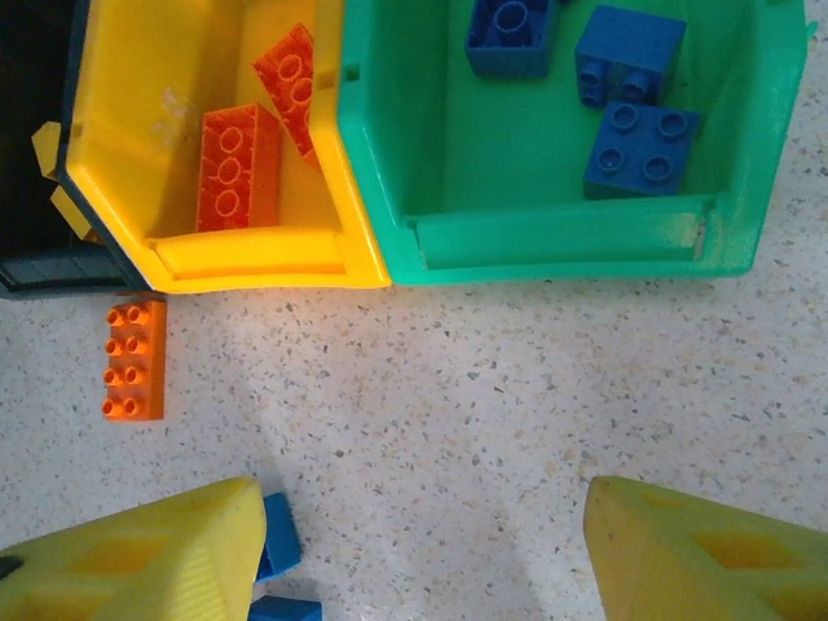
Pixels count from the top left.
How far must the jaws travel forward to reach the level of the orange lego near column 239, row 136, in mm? It's 184 mm.
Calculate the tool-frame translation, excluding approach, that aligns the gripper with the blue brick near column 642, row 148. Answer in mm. To line the gripper up with the blue brick near column 642, row 148 in its own frame, it should move 78 mm to the right and 47 mm up.
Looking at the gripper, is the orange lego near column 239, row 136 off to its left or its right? Left for the orange lego near column 239, row 136.
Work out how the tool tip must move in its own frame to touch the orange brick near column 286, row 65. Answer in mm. The gripper should go 64 mm to the left, 73 mm up and 198 mm forward.
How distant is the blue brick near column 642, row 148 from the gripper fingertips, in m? It's 0.149 m.
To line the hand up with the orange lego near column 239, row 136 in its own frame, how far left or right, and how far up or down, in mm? To line the gripper up with the orange lego near column 239, row 136 in its own frame, it should move 86 mm to the left and 43 mm up.
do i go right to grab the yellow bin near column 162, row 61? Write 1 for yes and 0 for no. 0
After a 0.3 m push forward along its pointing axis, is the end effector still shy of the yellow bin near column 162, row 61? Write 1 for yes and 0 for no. 0
